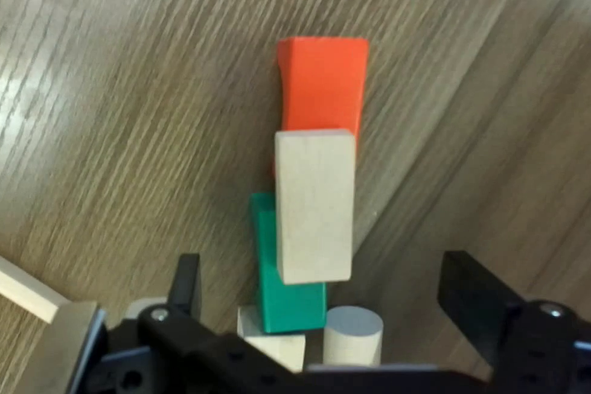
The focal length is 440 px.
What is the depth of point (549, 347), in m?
0.09
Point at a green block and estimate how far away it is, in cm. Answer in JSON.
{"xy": [292, 309], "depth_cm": 20.1}
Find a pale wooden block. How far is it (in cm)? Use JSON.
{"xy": [317, 206], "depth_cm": 17.1}
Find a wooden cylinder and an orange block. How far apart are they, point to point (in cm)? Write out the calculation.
Wooden cylinder: pixel (353, 338), depth ≈ 21.0 cm
Orange block: pixel (325, 87), depth ≈ 16.7 cm
Difference across the image ≈ 10.9 cm
Depth difference = 21.0 - 16.7 = 4.3 cm
Straight-line distance = sqrt(difference across the image^2 + depth difference^2) = sqrt(10.9^2 + 4.3^2) = 11.7 cm
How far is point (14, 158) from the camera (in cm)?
19.5
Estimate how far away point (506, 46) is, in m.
0.20
